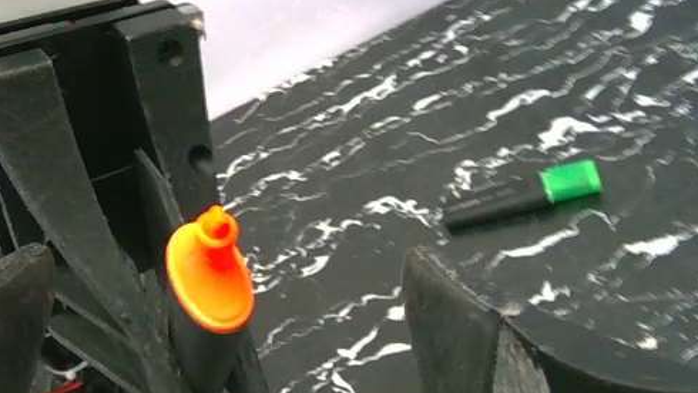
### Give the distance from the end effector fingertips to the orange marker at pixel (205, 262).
19mm.

